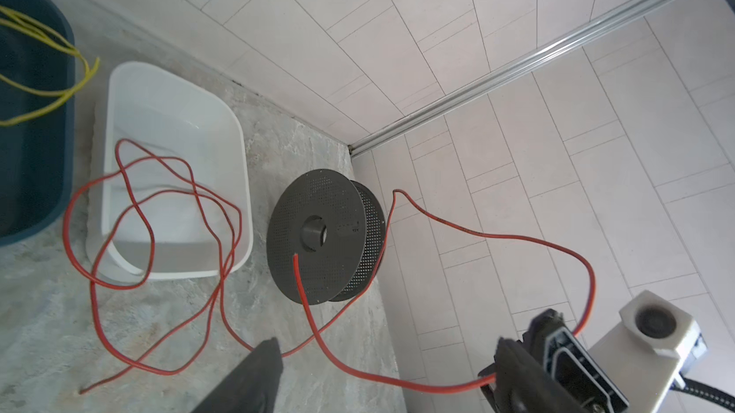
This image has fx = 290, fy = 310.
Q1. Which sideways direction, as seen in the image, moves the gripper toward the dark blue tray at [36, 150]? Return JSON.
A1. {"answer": "left"}

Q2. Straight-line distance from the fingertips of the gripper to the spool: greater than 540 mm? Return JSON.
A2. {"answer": false}

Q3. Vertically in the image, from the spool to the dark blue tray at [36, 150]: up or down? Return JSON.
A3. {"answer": "up"}

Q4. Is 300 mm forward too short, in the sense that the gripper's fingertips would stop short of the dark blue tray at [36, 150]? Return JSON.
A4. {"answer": false}

